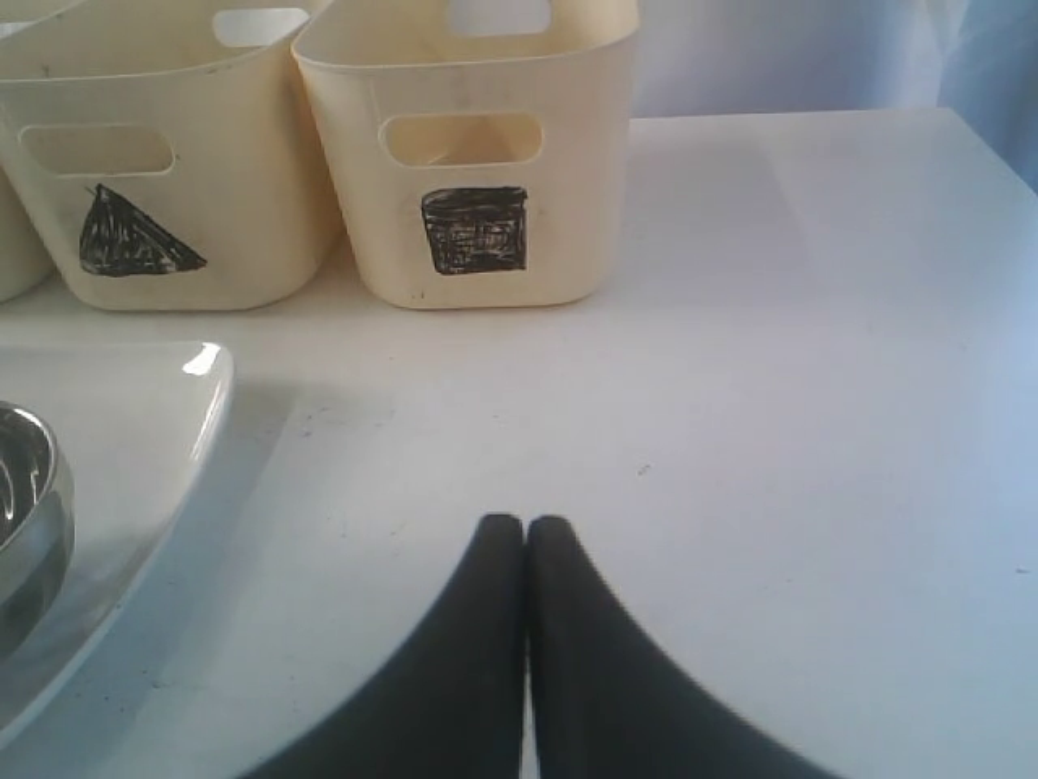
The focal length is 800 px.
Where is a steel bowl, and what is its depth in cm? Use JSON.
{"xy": [38, 534], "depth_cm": 26.1}
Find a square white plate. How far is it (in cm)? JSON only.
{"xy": [135, 414], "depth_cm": 38.7}
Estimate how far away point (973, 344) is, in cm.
38.8
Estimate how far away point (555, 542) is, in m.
0.105
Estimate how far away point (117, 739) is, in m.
0.257
